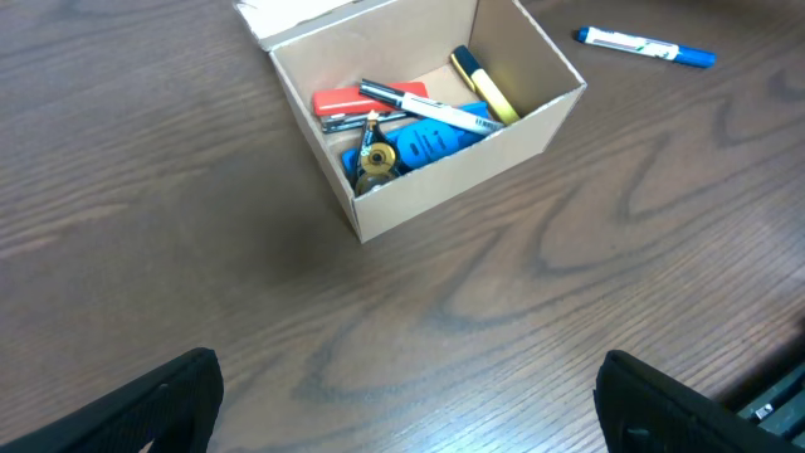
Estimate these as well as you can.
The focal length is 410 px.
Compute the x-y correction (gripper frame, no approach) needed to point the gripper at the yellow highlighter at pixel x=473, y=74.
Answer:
64 millimetres to the right / 32 millimetres up.
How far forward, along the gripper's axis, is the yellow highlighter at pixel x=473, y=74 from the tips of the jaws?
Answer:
340 millimetres.
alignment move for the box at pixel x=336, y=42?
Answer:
54 millimetres to the left / 62 millimetres up.
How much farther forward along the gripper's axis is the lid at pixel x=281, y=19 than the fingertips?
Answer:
388 millimetres.
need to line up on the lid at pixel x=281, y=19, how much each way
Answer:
126 millimetres to the left / 80 millimetres up.
